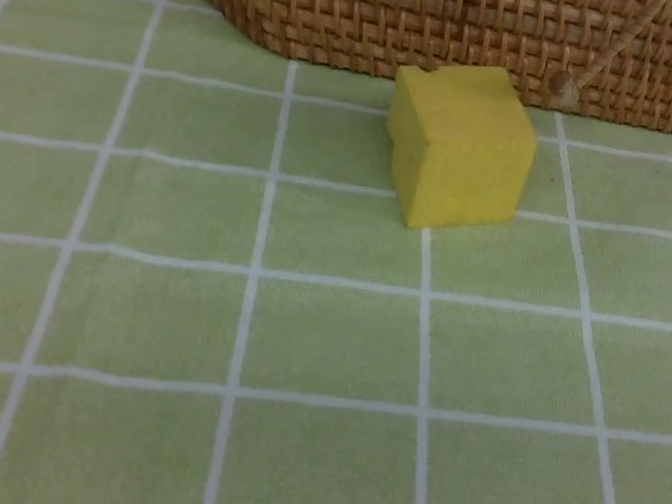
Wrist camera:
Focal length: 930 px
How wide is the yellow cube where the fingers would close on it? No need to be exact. About 4 centimetres
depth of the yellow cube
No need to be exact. About 27 centimetres
